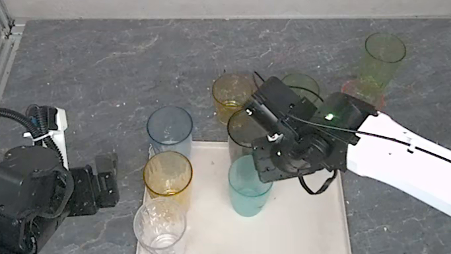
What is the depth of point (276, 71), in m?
1.14
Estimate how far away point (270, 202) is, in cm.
92.0
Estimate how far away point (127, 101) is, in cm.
108.0
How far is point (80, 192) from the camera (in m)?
0.61
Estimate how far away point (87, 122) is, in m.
1.04
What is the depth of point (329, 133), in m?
0.54
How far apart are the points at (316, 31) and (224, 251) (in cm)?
60.4
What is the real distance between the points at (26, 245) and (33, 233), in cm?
2.0
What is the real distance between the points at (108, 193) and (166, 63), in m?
0.55
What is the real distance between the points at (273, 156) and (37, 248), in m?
0.34
